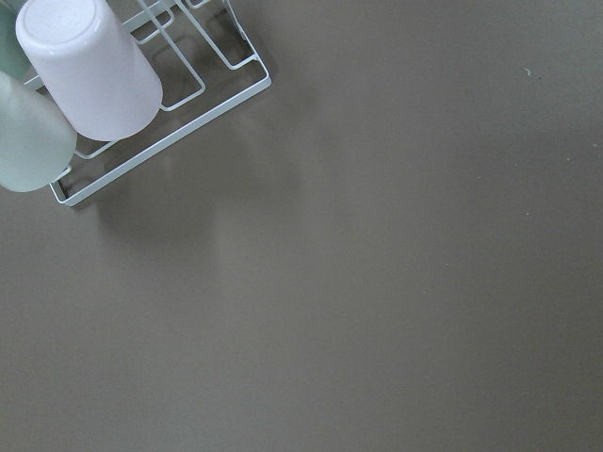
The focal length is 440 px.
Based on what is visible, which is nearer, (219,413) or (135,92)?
(135,92)

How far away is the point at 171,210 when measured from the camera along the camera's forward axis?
0.404 m

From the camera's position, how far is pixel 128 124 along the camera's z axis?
1.047 feet

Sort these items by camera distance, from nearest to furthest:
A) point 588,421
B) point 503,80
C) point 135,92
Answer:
point 135,92
point 588,421
point 503,80

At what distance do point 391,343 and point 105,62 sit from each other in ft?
0.968

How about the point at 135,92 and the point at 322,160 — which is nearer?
the point at 135,92

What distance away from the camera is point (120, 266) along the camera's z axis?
0.401 metres

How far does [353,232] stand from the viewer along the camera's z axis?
382 mm

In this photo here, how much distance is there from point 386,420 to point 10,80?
370 mm

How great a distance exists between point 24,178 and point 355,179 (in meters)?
0.260

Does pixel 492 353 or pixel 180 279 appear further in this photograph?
pixel 180 279

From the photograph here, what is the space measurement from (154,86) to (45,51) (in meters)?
0.079

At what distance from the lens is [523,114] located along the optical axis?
0.381m

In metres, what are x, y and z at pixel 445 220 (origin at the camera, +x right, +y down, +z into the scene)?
(0.122, -0.007, 0.374)

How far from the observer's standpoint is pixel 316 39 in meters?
0.414

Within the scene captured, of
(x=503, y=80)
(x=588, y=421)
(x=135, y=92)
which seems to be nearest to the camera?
(x=135, y=92)

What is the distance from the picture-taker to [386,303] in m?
0.369

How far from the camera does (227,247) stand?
39.2 centimetres

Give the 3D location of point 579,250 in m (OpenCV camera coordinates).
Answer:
(0.228, 0.018, 0.358)

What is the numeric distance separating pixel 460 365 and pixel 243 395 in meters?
0.181

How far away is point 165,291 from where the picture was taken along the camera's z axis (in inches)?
15.45

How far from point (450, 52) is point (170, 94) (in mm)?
264

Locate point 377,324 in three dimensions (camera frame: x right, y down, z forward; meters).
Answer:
(0.063, 0.080, 0.367)
